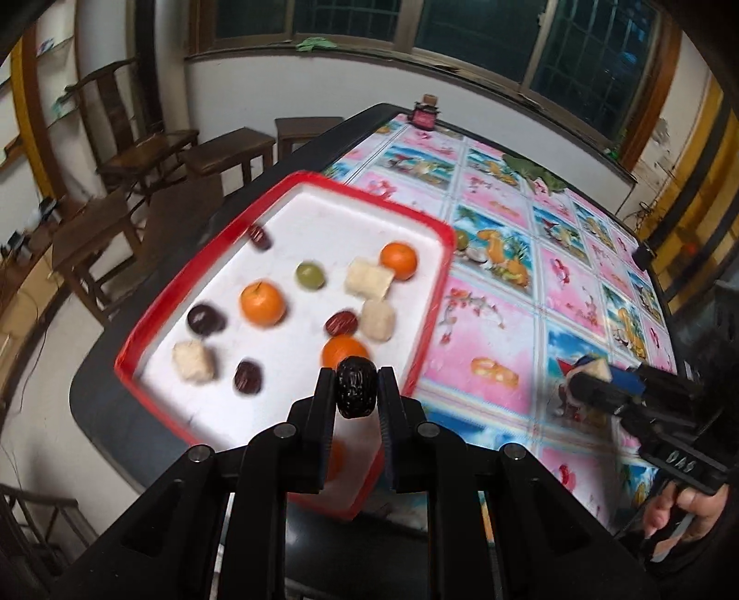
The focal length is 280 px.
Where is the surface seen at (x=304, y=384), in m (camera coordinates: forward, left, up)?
(0.203, 0.038, -0.061)

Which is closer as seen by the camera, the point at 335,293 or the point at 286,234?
the point at 335,293

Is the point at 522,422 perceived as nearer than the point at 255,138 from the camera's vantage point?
Yes

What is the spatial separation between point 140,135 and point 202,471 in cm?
191.3

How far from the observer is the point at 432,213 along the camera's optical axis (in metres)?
0.359

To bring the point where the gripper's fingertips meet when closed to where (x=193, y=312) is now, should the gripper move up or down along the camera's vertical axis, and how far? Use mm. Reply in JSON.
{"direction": "up", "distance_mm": 27}

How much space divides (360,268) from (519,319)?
187mm

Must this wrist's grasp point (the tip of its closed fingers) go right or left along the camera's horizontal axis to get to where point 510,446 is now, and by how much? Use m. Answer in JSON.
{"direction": "right", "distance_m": 0.045}

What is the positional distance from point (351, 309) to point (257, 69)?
5.565 feet

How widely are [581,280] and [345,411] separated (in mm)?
434

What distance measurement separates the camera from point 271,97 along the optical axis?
127.4 cm

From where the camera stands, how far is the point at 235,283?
0.810ft

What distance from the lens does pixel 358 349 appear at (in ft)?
0.631

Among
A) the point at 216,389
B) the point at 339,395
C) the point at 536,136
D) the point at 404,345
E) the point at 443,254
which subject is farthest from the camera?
the point at 536,136

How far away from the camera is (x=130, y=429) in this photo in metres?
0.153

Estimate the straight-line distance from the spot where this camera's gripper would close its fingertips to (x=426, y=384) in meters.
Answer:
0.111

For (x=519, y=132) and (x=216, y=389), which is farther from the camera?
(x=519, y=132)

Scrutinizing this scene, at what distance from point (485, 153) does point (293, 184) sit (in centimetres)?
50.4

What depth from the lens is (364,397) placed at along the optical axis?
0.114 meters

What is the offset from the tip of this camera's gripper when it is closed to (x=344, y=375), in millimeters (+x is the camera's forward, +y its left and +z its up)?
(-14, 4, 4)

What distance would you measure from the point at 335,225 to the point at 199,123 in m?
1.975

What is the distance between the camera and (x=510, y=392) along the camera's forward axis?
224 millimetres

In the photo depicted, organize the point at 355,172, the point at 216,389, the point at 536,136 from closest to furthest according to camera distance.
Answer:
the point at 216,389 < the point at 355,172 < the point at 536,136

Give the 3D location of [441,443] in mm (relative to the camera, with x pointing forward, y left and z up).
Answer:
(71, -24, -40)

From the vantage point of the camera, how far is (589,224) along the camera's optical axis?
47.8 cm

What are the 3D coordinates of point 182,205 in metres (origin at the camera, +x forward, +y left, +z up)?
(0.722, 0.533, 0.299)

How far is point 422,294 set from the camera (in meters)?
0.271
